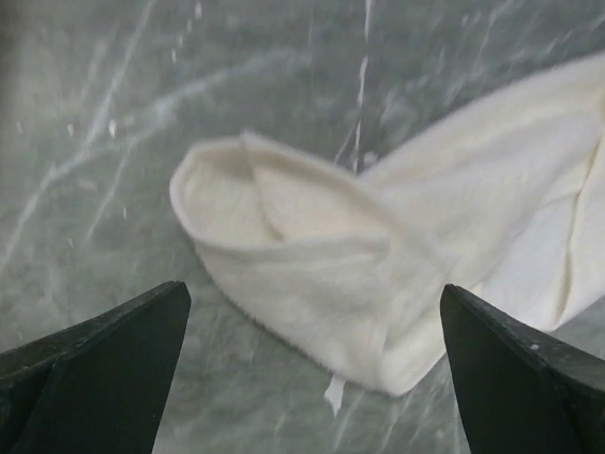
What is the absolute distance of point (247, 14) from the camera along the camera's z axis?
0.271 metres

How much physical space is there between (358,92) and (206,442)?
0.218 meters

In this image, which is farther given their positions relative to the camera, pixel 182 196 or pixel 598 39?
pixel 598 39

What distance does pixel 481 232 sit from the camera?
0.257 meters

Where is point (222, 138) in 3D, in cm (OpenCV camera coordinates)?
(-4.4, -4.9, 26.1)

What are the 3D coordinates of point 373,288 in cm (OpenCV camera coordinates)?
(3.6, 3.1, 23.1)

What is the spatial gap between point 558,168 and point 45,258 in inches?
11.70

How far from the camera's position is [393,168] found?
0.889ft

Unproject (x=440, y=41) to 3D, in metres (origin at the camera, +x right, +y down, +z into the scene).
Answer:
(0.091, -0.122, 0.301)

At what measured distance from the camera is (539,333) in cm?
10.0

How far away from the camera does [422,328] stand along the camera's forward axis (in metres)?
0.239

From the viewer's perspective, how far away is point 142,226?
24.7cm

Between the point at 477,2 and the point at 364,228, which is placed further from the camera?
the point at 477,2

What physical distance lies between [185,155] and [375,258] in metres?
0.115

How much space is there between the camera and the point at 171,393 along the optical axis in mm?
243

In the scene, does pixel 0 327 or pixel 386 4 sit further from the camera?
pixel 386 4

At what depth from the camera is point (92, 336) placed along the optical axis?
3.91 inches

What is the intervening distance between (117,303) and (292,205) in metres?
0.103

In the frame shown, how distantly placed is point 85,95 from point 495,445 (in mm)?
244

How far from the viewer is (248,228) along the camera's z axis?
25.8 centimetres

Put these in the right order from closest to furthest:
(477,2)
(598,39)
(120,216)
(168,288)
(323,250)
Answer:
(168,288) → (323,250) → (120,216) → (477,2) → (598,39)

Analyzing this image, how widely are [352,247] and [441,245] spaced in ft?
0.166

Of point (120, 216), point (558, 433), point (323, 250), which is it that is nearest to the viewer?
point (558, 433)
